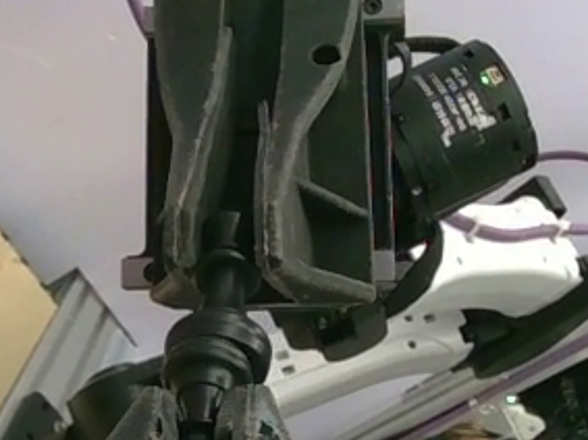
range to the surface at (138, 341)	89 centimetres
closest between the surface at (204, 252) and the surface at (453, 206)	the surface at (204, 252)
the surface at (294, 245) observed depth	20 centimetres
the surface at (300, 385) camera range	57 centimetres
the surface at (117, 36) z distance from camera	77 centimetres
